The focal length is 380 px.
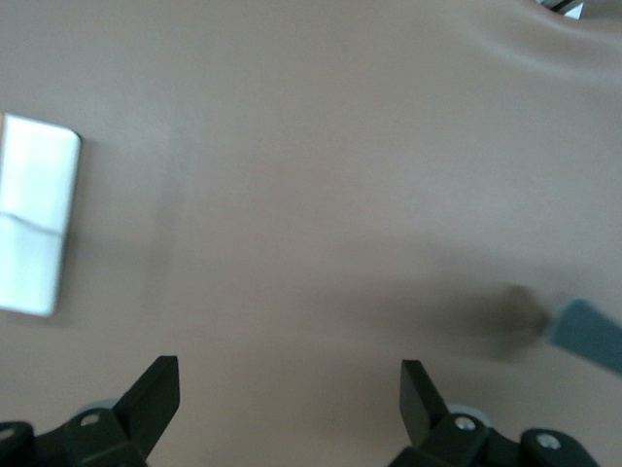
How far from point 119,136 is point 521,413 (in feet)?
2.247

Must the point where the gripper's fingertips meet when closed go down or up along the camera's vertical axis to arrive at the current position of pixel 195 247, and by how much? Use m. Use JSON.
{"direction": "up", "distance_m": 0.049}

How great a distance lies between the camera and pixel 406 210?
50.9 cm

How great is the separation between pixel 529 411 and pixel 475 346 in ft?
0.447

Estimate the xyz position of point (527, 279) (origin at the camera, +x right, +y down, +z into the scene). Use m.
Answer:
(0.303, 0.060, 0.533)

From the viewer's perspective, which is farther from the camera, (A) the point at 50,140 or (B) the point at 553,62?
(B) the point at 553,62

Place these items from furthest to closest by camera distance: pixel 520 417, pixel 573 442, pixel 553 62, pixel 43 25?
1. pixel 520 417
2. pixel 553 62
3. pixel 43 25
4. pixel 573 442

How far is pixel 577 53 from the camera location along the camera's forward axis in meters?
0.493

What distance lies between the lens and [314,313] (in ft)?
1.700

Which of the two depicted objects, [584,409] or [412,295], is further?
[584,409]

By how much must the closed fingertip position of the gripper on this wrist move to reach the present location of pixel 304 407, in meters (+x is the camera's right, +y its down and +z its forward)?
(-0.003, 0.178, 0.369)

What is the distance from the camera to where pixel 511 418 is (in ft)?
1.828

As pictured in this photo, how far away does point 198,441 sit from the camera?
0.530 metres

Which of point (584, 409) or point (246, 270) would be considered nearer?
point (246, 270)

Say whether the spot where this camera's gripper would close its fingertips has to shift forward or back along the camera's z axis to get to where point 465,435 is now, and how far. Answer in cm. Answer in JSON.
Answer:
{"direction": "back", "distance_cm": 6.5}

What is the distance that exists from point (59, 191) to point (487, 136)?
56.0 centimetres

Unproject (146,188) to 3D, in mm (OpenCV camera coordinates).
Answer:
(-216, -64, 483)

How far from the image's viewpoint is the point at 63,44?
0.455 m

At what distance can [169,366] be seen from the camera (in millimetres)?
141

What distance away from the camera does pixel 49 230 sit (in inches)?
18.76

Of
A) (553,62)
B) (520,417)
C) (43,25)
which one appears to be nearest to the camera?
(43,25)

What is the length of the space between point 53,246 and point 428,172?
1.631 ft

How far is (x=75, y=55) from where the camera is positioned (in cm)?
45.7

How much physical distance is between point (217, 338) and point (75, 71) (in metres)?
0.382

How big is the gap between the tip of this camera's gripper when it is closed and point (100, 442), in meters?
0.083

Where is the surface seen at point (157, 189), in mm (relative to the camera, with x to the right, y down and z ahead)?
(-201, -62, 484)

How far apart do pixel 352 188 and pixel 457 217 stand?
151 mm
